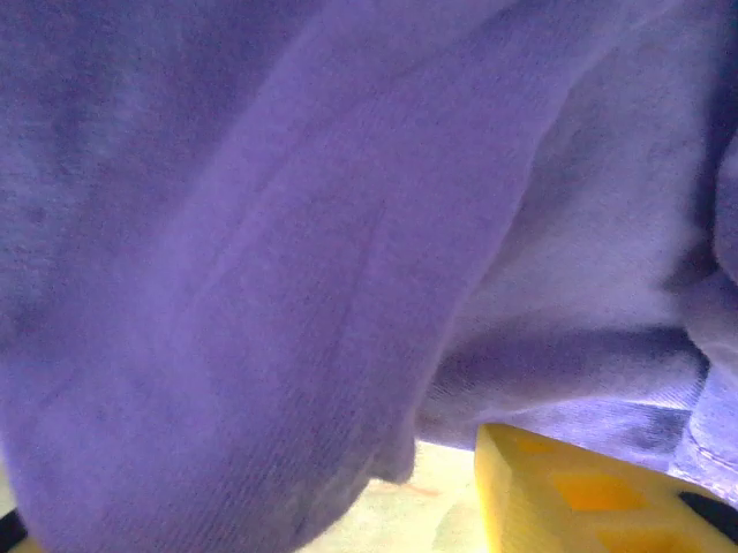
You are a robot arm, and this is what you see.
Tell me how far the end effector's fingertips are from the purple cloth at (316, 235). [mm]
Roughly 46 mm

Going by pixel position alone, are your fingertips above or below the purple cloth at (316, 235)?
Below

